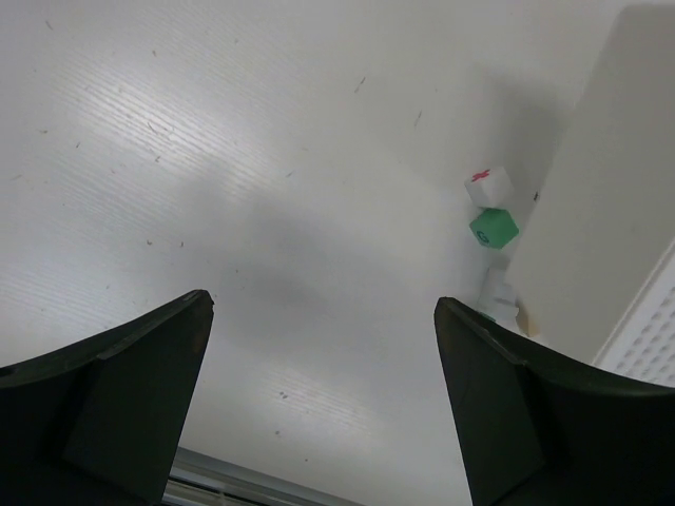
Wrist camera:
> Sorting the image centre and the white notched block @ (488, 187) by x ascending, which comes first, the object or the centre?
The centre
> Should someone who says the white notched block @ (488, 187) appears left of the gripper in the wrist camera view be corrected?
Yes
